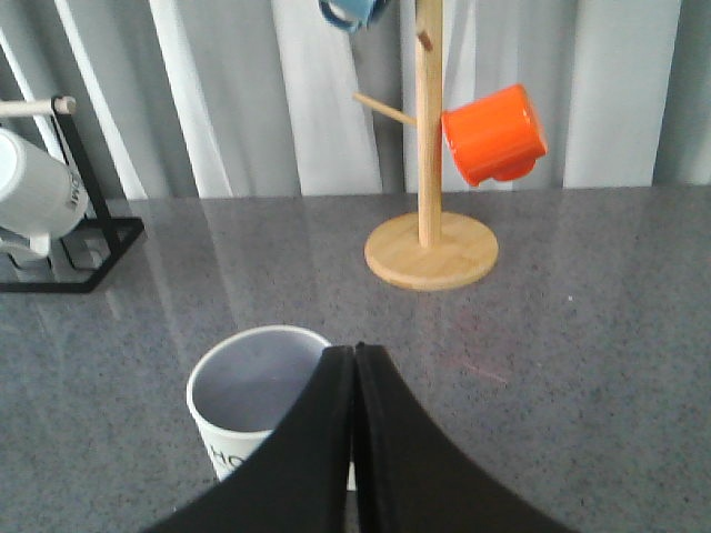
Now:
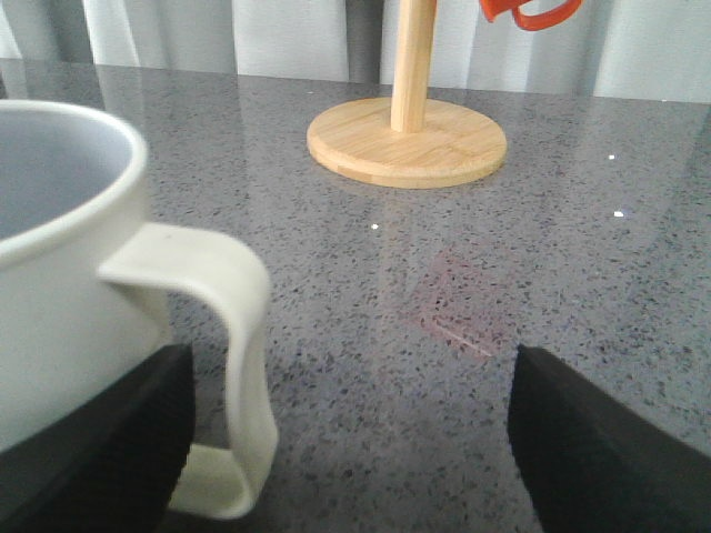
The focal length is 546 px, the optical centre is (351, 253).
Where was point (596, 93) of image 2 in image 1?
[565, 184]
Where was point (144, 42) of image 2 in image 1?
[235, 180]
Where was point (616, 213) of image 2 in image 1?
[569, 297]
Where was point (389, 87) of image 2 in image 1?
[413, 199]
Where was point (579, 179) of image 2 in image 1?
[546, 270]
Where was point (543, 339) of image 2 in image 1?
[519, 390]
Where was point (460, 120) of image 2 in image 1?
[466, 230]
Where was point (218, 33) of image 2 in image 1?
[286, 167]
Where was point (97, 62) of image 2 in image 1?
[201, 196]
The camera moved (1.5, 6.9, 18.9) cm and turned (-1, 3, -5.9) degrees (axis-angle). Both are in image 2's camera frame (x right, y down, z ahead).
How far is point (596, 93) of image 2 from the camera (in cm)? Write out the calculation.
Same point in image 1: (565, 184)
Lens distortion: small
Corrected for the turn = (565, 184) rotated by (1, -3, 5.9) degrees = (539, 196)
Parallax in y = 196 − 93 = 103 px
Pixels from centre = 196 − 253 = -57 px
Depth = (focal length × move down − pixels from centre × move ahead) / parallax = (546 × 6.9 − (-57) × 18.9) / 103 = (3767.4 − (-1077.3)) / 103 = 4844.7 / 103 = 47.0 cm
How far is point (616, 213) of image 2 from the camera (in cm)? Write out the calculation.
Same point in image 1: (569, 297)
Lens distortion: small
Corrected for the turn = (569, 297) rotated by (1, -3, 5.9) degrees = (531, 307)
Parallax in y = 307 − 213 = 94 px
Pixels from centre = 307 − 253 = 54 px
Depth = (focal length × move down − pixels from centre × move ahead) / parallax = (546 × 6.9 − 54 × 18.9) / 94 = (3767.4 − 1020.6) / 94 = 2746.8 / 94 = 29.2 cm
